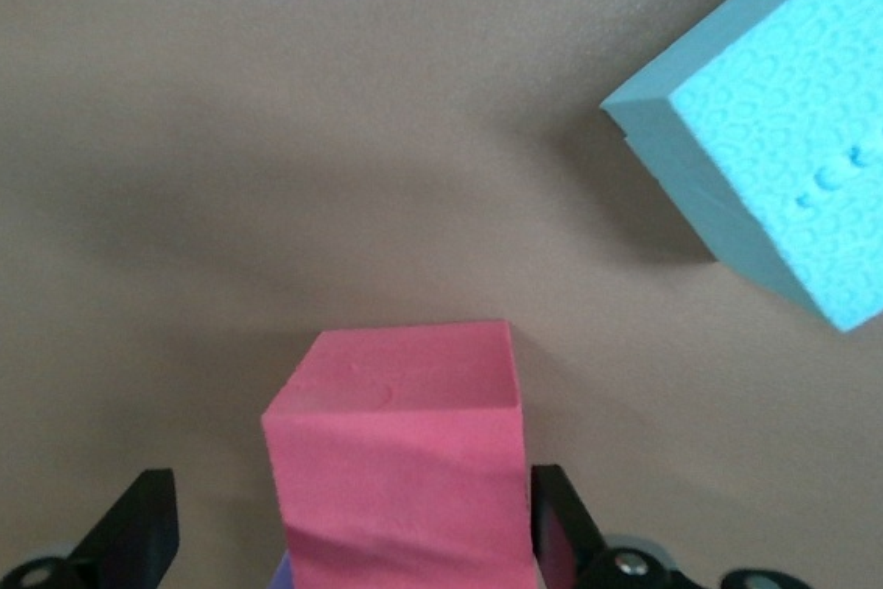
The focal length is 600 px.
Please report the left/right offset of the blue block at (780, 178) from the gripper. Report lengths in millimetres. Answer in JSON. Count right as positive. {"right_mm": 81}
